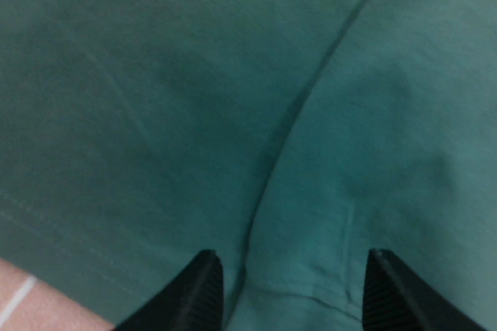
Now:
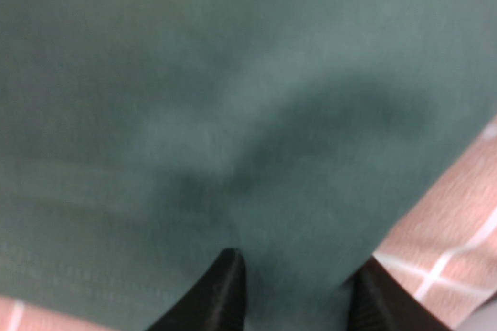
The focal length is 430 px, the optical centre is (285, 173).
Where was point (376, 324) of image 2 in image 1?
on the gripper
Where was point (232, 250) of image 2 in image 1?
on the gripper
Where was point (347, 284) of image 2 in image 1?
on the gripper
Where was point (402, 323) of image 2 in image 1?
on the gripper
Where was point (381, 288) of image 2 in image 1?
on the gripper
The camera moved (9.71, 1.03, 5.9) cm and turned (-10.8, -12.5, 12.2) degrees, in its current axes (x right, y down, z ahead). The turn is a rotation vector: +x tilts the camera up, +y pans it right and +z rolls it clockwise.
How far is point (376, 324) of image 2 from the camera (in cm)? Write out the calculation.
In image 1: it moves with the camera, so can't triangulate
Depth: about 7.9 cm
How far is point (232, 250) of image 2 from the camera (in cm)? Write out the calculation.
In image 1: it moves with the camera, so can't triangulate
Depth: about 11.2 cm
